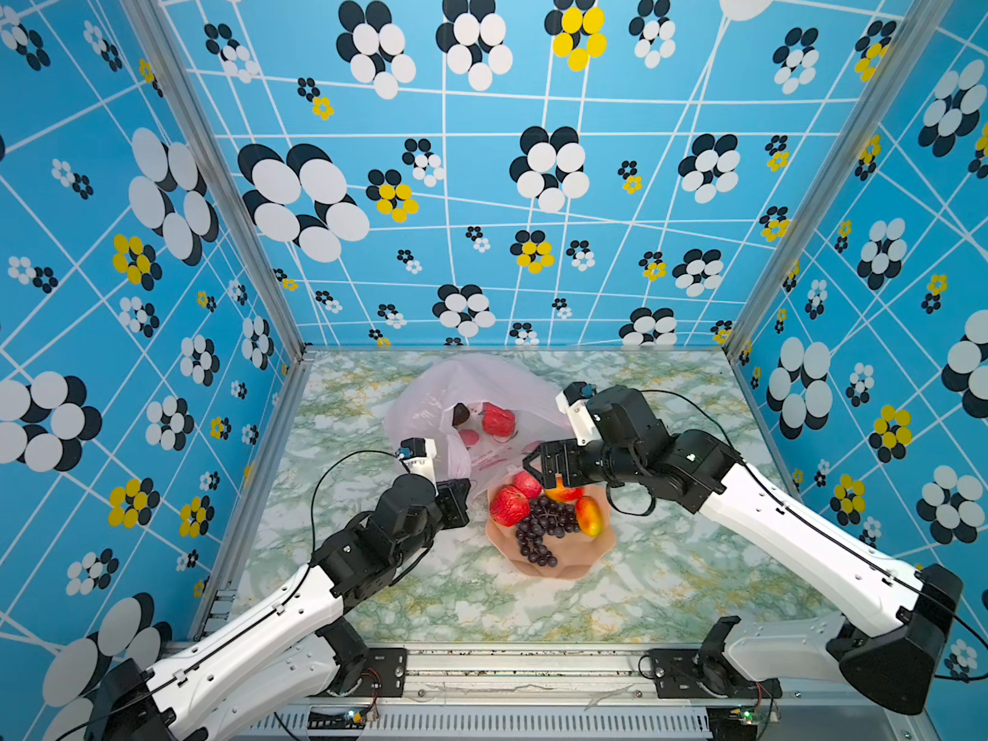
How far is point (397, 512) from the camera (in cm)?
54.3
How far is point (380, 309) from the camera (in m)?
1.180
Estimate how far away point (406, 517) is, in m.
0.562
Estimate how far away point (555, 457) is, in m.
0.645
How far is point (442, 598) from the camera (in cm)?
83.2
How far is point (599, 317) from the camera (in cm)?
119.7
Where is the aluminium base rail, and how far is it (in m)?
(521, 694), 0.739 m
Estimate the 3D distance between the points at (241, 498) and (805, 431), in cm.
125.5
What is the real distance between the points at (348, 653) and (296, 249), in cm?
83.4
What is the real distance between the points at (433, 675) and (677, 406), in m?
0.787
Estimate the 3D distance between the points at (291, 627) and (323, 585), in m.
0.050
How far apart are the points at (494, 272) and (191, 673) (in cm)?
91.6
